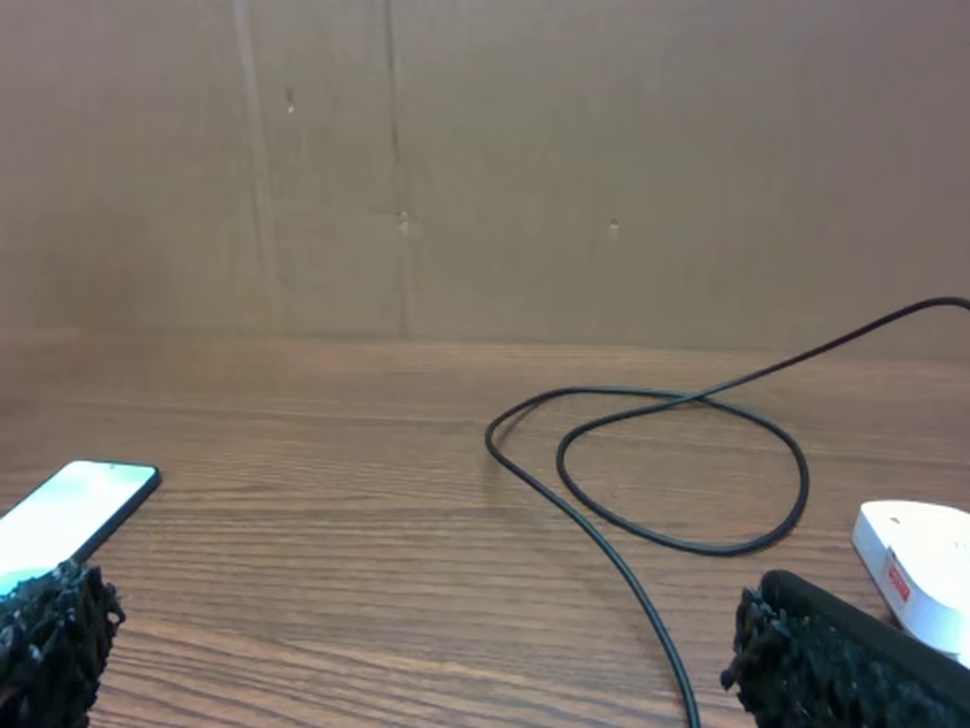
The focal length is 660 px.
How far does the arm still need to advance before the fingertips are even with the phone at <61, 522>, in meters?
~0.252 m

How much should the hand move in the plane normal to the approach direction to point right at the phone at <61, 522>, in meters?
Left by 0.233 m and down by 0.187 m

